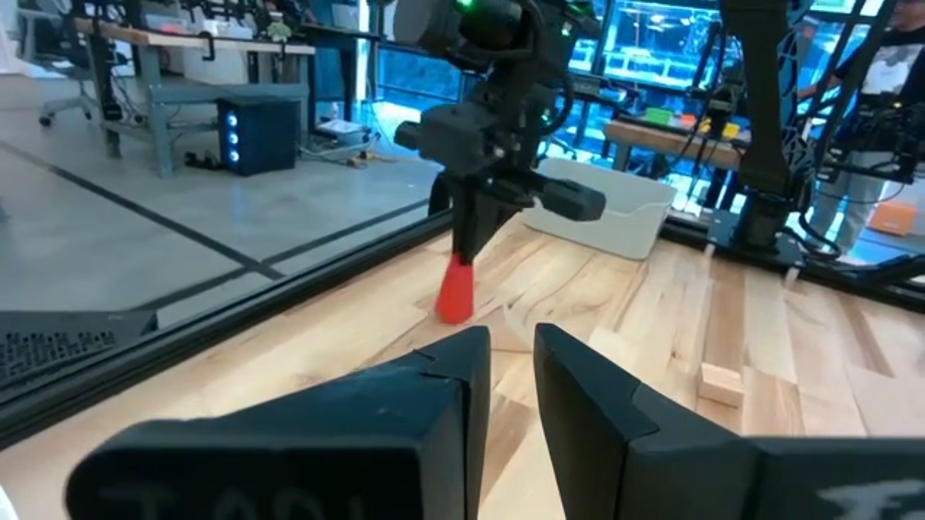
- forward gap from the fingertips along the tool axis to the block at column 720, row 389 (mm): 216
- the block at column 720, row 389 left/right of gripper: right
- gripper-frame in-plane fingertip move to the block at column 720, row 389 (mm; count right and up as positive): 189, -162
